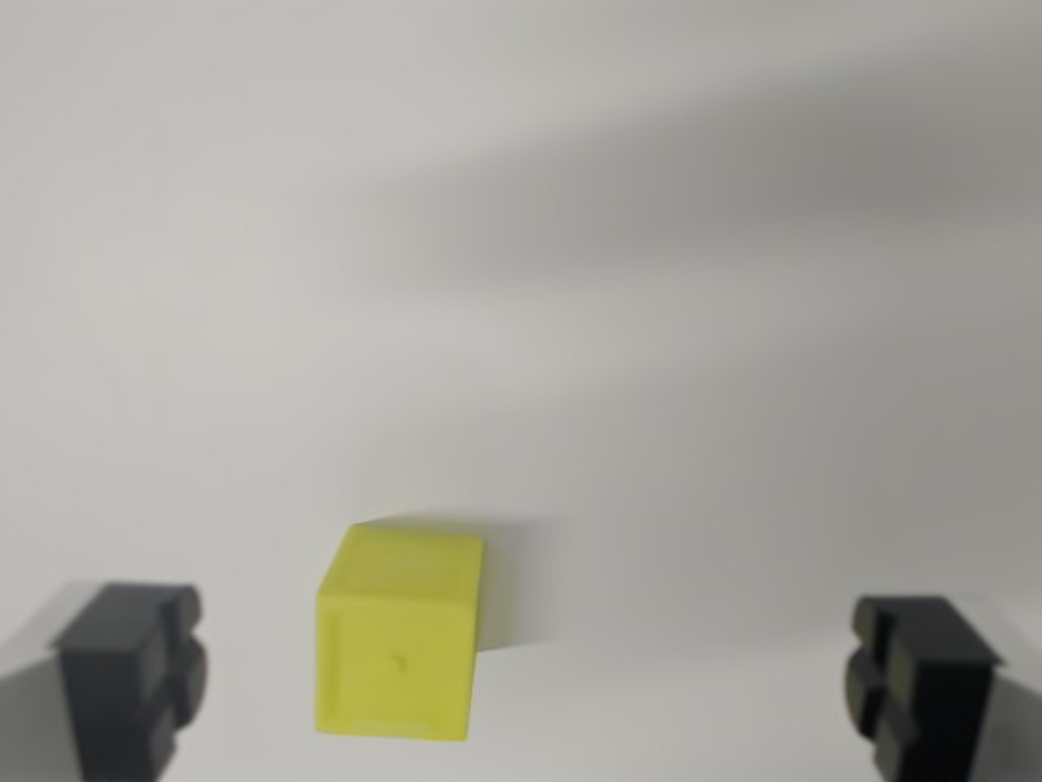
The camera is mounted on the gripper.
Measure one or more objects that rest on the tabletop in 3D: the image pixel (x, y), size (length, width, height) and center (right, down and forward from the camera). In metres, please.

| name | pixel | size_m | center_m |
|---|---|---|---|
| yellow cube | [398, 610] | [0.054, 0.052, 0.055] | [-0.042, 0.086, 0.306] |

